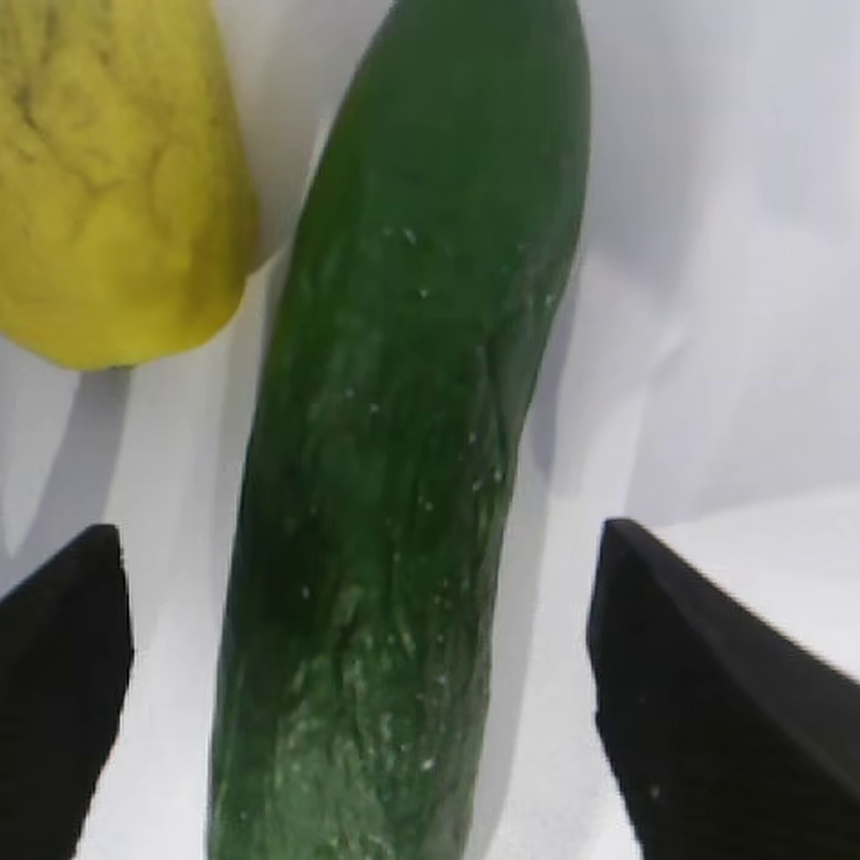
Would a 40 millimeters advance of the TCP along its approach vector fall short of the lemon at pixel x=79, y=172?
no
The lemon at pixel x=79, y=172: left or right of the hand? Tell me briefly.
Confirmed: left.
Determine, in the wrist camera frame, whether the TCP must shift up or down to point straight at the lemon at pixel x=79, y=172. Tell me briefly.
Up from the camera's view.
